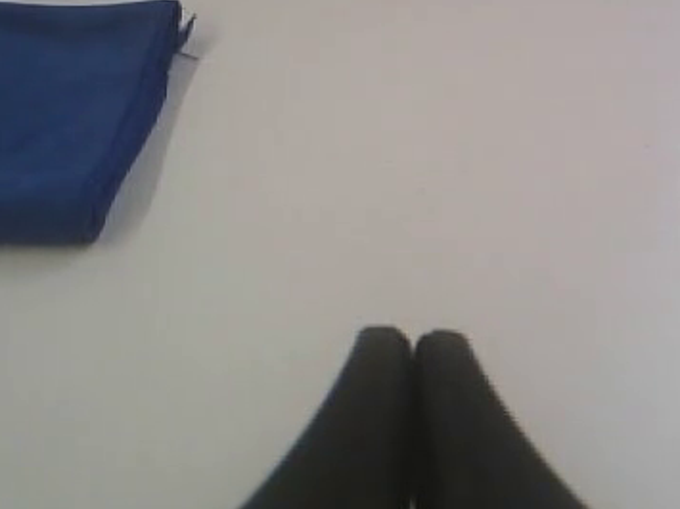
| depth at point [209, 111] (centimeters) | 44.4 |
| point [621, 486] distance to camera (centimeters) | 29.2 |
| estimated depth of point [389, 52] (centimeters) | 48.1 |
| distance between point [194, 301] and point [269, 140] (centimeters) | 10.2 |
| point [269, 140] camera range (centimeters) | 42.6 |
| depth reading for point [194, 301] (centimeters) | 35.3 |
| true distance point [209, 111] to point [579, 297] (centimeters) | 19.6 |
| depth to point [579, 297] (centimeters) | 35.0 |
